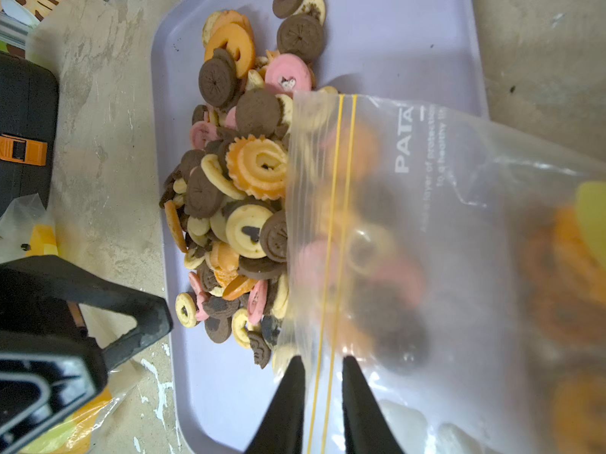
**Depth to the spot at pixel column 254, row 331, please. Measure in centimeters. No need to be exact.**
About 20 centimeters.

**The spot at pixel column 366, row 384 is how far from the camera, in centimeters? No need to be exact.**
About 8 centimeters.

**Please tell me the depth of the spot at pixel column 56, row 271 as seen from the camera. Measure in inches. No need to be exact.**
About 5 inches.

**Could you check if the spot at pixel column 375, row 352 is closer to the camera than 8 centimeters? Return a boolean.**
False

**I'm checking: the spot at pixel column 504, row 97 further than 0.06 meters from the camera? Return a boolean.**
True

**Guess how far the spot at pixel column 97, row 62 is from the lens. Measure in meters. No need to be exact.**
About 0.37 meters.

